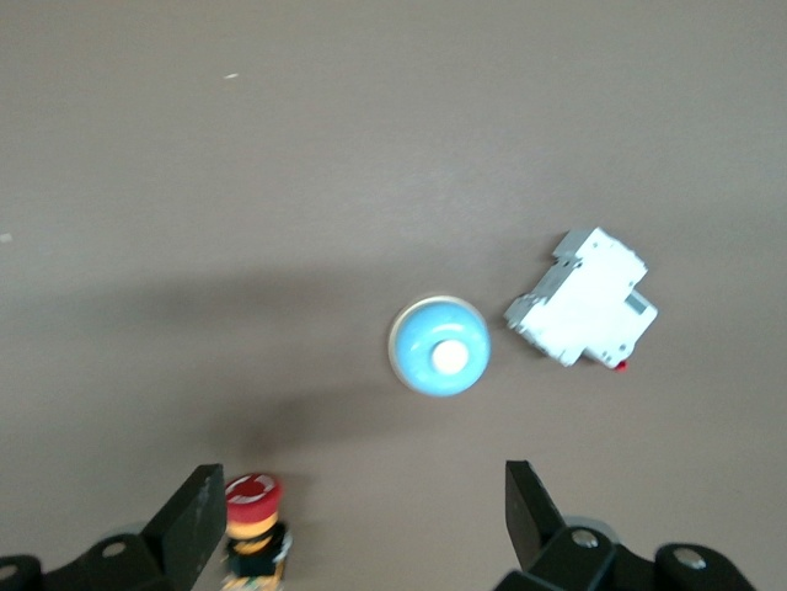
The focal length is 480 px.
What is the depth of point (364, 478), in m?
0.319
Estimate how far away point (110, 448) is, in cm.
30.2
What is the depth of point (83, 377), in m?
0.297
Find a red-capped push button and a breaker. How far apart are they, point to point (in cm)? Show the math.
Red-capped push button: pixel (252, 516), depth ≈ 28.3 cm
Breaker: pixel (582, 315), depth ≈ 28.6 cm
Offset across the image ≈ 23.1 cm
Depth offset = 28.6 - 28.3 = 0.3 cm
Straight-line distance = √(offset across the image² + depth offset²) = √(23.1² + 0.3²) = 23.1 cm
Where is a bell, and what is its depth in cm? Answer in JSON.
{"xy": [440, 347], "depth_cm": 27.4}
